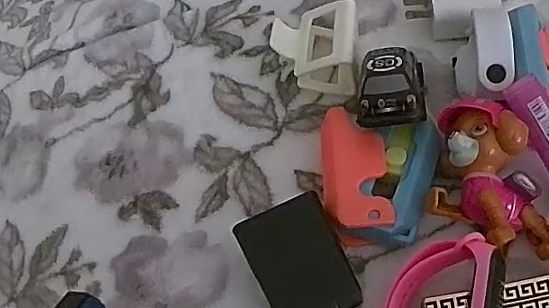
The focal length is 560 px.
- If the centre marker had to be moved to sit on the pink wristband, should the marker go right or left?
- Right.
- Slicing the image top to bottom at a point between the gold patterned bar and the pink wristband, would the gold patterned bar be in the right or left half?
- Right.
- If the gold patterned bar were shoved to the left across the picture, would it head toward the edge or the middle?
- The middle.
